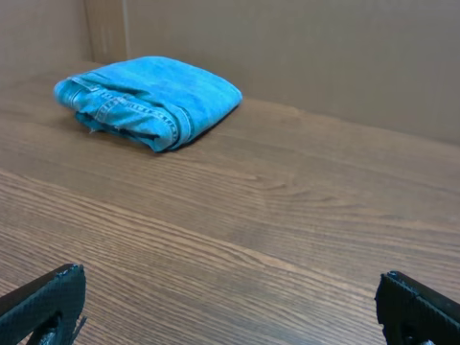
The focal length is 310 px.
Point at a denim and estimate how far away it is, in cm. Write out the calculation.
Position in the image: (149, 99)
Edges: (75, 75), (215, 122)
Size in the image = √((215 - 75)² + (122 - 75)²) = 148 px
True size ≈ 21.2 cm
Distance = focal length × true size / size in the image = 310 × 21.2 / 148 = 44.4 cm
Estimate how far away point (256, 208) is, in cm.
36.2
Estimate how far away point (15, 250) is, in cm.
28.1
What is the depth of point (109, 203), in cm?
34.2
